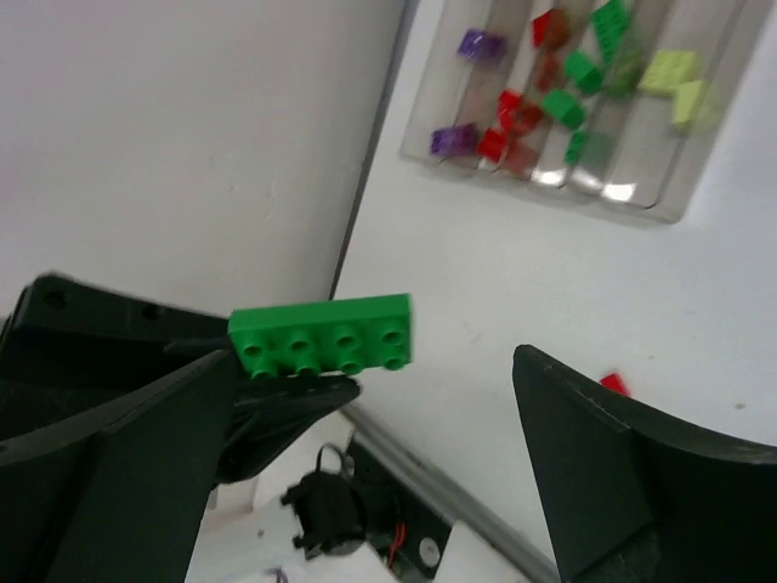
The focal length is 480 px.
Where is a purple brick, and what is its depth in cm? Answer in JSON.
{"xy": [457, 140], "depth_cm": 55.8}
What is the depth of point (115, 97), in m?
0.561
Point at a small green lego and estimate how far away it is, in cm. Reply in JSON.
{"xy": [560, 103], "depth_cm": 45.9}
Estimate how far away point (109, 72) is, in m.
0.550
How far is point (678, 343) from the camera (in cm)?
39.3
